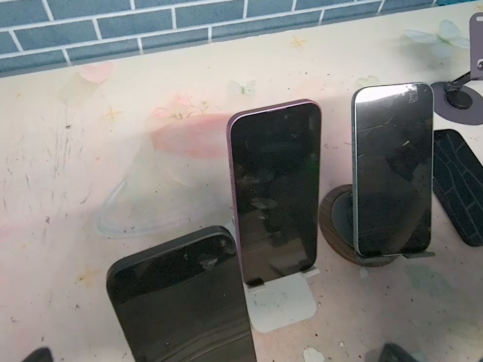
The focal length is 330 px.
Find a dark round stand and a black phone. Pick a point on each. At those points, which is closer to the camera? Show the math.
Dark round stand: pixel (334, 213), depth ≈ 35.9 cm
Black phone: pixel (175, 290), depth ≈ 17.8 cm
Depths: 17.8 < 35.9
Closer to the camera: black phone
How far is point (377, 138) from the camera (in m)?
0.290
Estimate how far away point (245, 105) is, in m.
0.467
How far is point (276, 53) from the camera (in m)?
0.530
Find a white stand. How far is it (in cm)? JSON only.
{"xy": [282, 303], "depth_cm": 31.4}
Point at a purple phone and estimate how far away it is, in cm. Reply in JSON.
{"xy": [272, 137], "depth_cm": 23.4}
